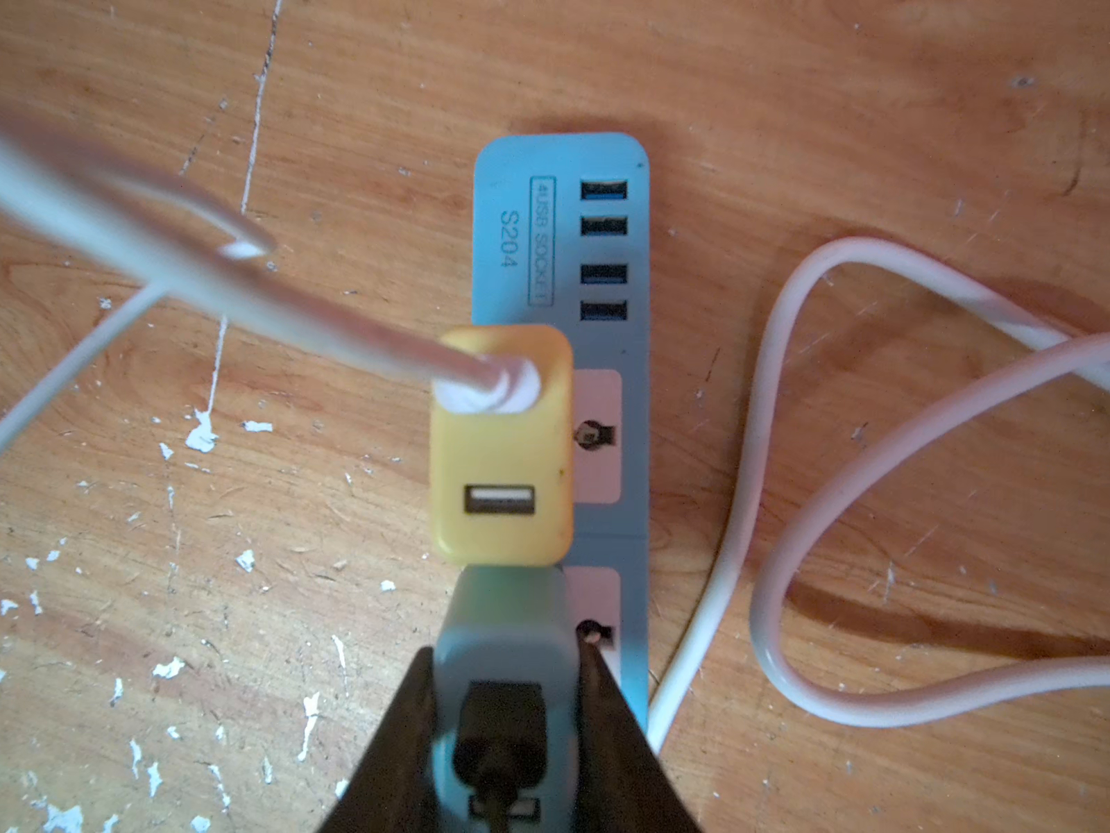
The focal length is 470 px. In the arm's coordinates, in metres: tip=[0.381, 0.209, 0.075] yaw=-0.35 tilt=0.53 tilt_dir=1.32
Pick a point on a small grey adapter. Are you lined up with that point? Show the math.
Small grey adapter: pixel (506, 634)
Spot straight below the gripper: (511, 671)
Error right in the image ≈ 0.001 m
Error up in the image ≈ 0.013 m
Image right, in the arm's axes = (cos(yaw), sin(yaw)) = (cos(-0.35), sin(-0.35)) = (0.939, -0.343)
Image up, in the arm's axes = (-sin(yaw), cos(yaw)) = (0.343, 0.939)
Move = error right × image right + error up × image up = 0.001 × (0.939, -0.343) + 0.013 × (0.343, 0.939) = (0.005, 0.012) m
New position = tip + move = (0.381, 0.209) + (0.005, 0.012) = (0.386, 0.221) m
Distance to move = √(0.005² + 0.012²) = 0.013 m
Lined up (within 0.02 m)? 0.013 < 0.02, so yes
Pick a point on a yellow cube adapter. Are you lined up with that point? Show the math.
Yellow cube adapter: pixel (503, 469)
Spot straight below the gripper: (511, 671)
Error right in the image ≈ -0.001 m
Error up in the image ≈ 0.039 m
Image right, in the arm's axes = (cos(yaw), sin(yaw)) = (cos(-0.35), sin(-0.35)) = (0.939, -0.343)
Image up, in the arm's axes = (-sin(yaw), cos(yaw)) = (0.343, 0.939)
Move = error right × image right + error up × image up = -0.001 × (0.939, -0.343) + 0.039 × (0.343, 0.939) = (0.012, 0.037) m
New position = tip + move = (0.381, 0.209) + (0.012, 0.037) = (0.393, 0.246) m
Distance to move = √(0.012² + 0.037²) = 0.039 m
Lined up (within 0.02 m)? 0.039 ≥ 0.02, so no
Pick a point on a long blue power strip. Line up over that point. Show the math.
Long blue power strip: pixel (506, 216)
Spot straight below the gripper: (511, 671)
Error right in the image ≈ -0.003 m
Error up in the image ≈ 0.102 m
Image right, in the arm's axes = (cos(yaw), sin(yaw)) = (cos(-0.35), sin(-0.35)) = (0.939, -0.343)
Image up, in the arm's axes = (-sin(yaw), cos(yaw)) = (0.343, 0.939)
Move = error right × image right + error up × image up = -0.003 × (0.939, -0.343) + 0.102 × (0.343, 0.939) = (0.032, 0.097) m
New position = tip + move = (0.381, 0.209) + (0.032, 0.097) = (0.413, 0.306) m
Distance to move = √(0.032² + 0.097²) = 0.102 m
Lined up before the move (within 0.02 m)? 0.102 ≥ 0.02, so no
